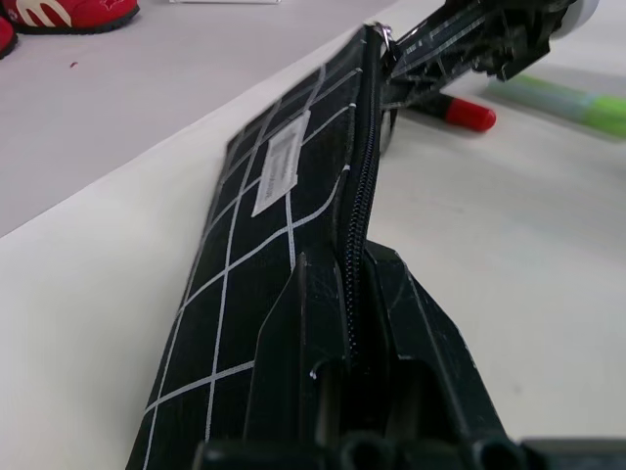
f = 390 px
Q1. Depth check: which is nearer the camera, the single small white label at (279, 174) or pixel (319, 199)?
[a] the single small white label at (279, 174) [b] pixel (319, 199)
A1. b

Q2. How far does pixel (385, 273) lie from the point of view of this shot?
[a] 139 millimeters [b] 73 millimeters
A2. b

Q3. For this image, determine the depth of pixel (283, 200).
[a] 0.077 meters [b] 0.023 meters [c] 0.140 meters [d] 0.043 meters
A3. c

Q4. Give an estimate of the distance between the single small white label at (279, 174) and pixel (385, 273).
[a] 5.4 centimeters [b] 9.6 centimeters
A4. b

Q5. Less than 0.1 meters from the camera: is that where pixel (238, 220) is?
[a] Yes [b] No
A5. b

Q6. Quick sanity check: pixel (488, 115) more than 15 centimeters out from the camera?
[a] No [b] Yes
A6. b

